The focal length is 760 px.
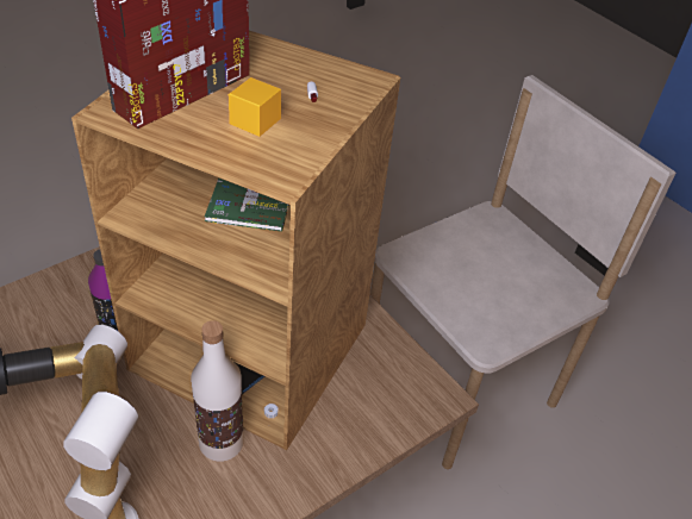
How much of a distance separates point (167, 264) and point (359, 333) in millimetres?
396

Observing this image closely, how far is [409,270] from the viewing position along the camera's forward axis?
1881 millimetres

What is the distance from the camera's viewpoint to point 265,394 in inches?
52.97

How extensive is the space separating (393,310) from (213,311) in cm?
122.4

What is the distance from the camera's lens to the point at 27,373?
1111 mm

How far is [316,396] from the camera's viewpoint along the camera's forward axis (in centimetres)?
133.0

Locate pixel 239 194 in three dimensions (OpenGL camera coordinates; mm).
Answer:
(-162, 99, -1149)

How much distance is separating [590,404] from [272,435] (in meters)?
1.234

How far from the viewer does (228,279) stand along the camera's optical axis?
3.416 ft

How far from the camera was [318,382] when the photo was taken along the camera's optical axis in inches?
51.48

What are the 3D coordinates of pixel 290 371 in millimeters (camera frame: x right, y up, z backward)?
(-83, -167, -1122)

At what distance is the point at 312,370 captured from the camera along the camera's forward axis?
4.070 feet

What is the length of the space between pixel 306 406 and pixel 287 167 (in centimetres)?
51.5

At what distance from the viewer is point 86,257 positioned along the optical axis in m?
1.553

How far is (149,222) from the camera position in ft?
3.630

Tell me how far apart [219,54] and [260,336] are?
1.470 feet

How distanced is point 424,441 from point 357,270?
1.050 ft

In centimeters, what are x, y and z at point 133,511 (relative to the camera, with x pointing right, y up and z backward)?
(-32.4, -38.6, -114.5)
